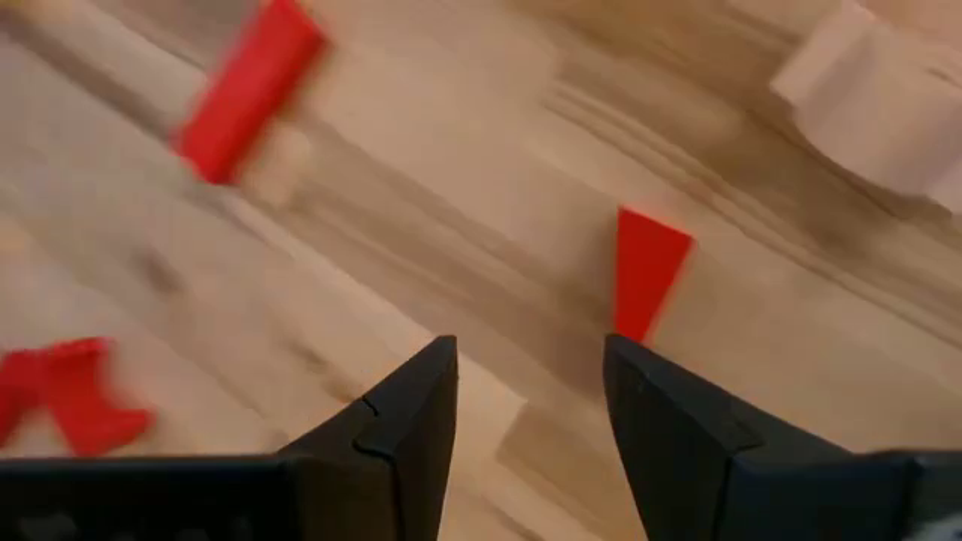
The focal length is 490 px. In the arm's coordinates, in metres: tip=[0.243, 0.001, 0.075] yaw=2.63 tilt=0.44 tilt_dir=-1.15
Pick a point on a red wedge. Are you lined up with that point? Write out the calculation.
Red wedge: at (647, 271)
Going straight down, the gripper lands at: (599, 298)
Gap right in the image: about 0.018 m
Gap up in the image: about 0.013 m
Image right, in the arm's axes = (cos(yaw), sin(yaw)) = (cos(2.63), sin(2.63)) = (-0.872, 0.490)
Image up, in the arm's axes = (-sin(yaw), cos(yaw)) = (-0.490, -0.872)
Move = gap right * image right + gap up * image up = 0.018 * (-0.872, 0.490) + 0.013 * (-0.490, -0.872) = (-0.022, -0.003) m
New position = tip + move = (0.243, 0.001) + (-0.022, -0.003) = (0.221, -0.002) m
Length of the move = sqrt((-0.022)^2 + (-0.003)^2) = 0.022 m
Lined up (within 0.02 m)? 0.022 >= 0.02, so no
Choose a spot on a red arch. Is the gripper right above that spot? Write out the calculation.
Red arch: at (68, 398)
Going straight down, the gripper lands at: (599, 298)
Gap right in the image: about -0.282 m
Gap up in the image: about -0.069 m
Image right, in the arm's axes = (cos(yaw), sin(yaw)) = (cos(2.63), sin(2.63)) = (-0.872, 0.490)
Image up, in the arm's axes = (-sin(yaw), cos(yaw)) = (-0.490, -0.872)
Move = gap right * image right + gap up * image up = -0.282 * (-0.872, 0.490) + (-0.069) * (-0.490, -0.872) = (0.280, -0.078) m
New position = tip + move = (0.243, 0.001) + (0.280, -0.078) = (0.523, -0.077) m
Length of the move = sqrt(0.280^2 + (-0.078)^2) = 0.291 m
Lined up (within 0.02 m)? 0.291 >= 0.02, so no
